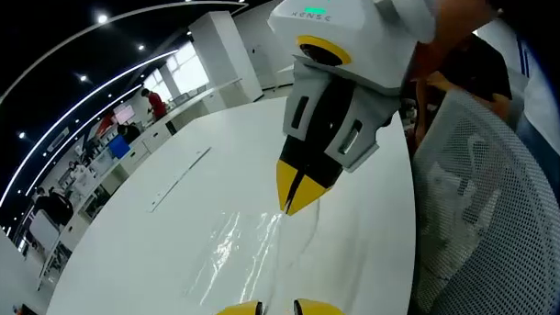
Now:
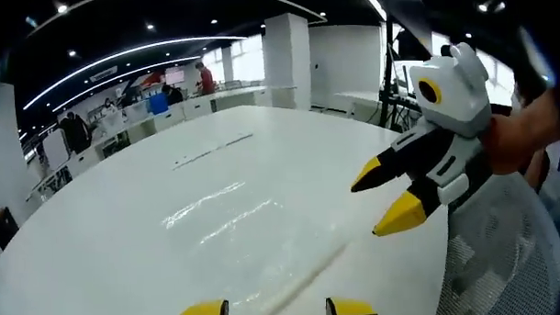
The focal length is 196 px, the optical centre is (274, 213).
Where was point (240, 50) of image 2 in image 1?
[176, 64]
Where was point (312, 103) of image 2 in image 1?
[262, 86]
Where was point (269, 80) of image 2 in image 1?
[213, 81]
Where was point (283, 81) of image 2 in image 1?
[226, 77]
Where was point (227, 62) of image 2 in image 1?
[168, 80]
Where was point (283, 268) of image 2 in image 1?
[264, 262]
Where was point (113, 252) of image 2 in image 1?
[133, 300]
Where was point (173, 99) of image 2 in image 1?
[131, 137]
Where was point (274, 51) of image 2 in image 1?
[208, 53]
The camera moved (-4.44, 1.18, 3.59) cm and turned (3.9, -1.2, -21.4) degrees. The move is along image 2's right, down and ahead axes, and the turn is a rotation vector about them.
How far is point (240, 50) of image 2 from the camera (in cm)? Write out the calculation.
Same point in image 1: (176, 64)
Lens distortion: too large to triangulate
Estimated depth: about 428.4 cm
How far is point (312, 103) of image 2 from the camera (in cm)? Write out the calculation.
Same point in image 1: (262, 86)
Lens distortion: too large to triangulate
Estimated depth: about 466.7 cm
